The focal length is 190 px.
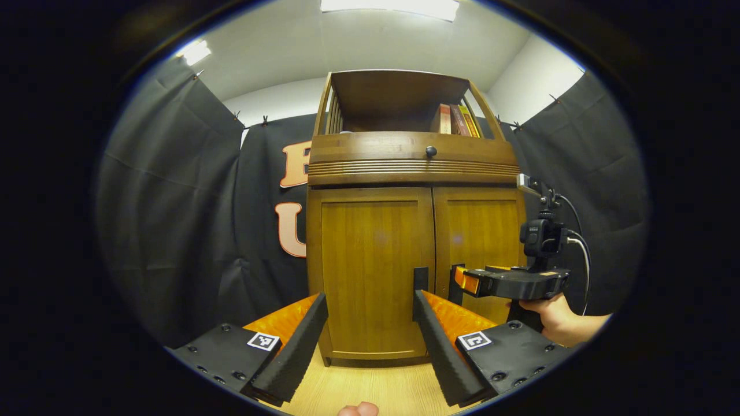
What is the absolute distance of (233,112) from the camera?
0.79 metres

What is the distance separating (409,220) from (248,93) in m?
2.82

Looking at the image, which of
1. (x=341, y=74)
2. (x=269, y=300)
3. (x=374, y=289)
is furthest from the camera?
(x=269, y=300)

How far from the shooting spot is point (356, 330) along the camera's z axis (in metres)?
0.34

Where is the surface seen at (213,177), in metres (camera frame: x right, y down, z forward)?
(-0.750, -0.182, 0.640)

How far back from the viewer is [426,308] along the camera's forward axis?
0.11 m

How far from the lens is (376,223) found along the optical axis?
36.6cm

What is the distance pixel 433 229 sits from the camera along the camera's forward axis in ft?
1.20

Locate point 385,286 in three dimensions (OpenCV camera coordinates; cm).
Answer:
(3.3, 17.5, 34.9)

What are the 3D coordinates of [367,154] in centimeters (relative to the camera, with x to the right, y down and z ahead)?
(-0.5, -13.7, 37.9)

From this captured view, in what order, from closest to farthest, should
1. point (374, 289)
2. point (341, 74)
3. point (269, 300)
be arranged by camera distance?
point (374, 289), point (341, 74), point (269, 300)

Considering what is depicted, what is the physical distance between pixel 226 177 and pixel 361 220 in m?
0.85

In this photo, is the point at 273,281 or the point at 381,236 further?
the point at 273,281

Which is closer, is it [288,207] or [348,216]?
[348,216]

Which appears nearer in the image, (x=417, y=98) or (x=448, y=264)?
(x=448, y=264)

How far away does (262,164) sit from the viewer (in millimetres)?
879

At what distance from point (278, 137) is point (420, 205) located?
96.6 centimetres

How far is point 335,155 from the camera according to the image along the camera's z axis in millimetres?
382

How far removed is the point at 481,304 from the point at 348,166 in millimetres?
491

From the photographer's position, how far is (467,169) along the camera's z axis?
1.211ft

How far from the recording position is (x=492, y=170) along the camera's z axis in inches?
14.48

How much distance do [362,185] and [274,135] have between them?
2.940ft

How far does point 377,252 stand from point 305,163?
0.70m
